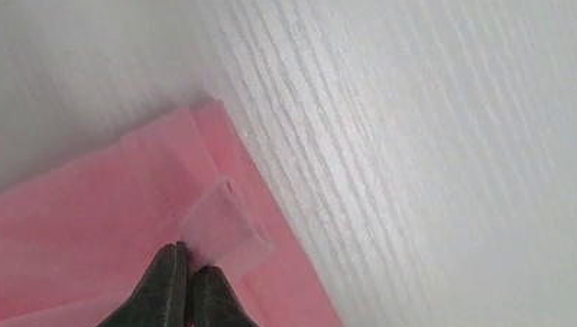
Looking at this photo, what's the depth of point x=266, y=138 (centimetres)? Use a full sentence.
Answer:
Point x=266, y=138 is at a depth of 20.9cm.
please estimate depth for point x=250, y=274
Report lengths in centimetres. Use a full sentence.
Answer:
Relative to the camera, point x=250, y=274 sits at a depth of 21.1cm.
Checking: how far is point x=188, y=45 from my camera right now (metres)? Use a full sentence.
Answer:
The z-distance from the camera to point x=188, y=45 is 0.199m.
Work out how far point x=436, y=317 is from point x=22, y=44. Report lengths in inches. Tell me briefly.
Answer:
Straight-line distance, point x=436, y=317 to point x=22, y=44: 6.7in.
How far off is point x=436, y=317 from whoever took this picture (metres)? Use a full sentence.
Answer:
The distance between the lens and point x=436, y=317 is 0.233m.
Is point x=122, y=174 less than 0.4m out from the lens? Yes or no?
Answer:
yes
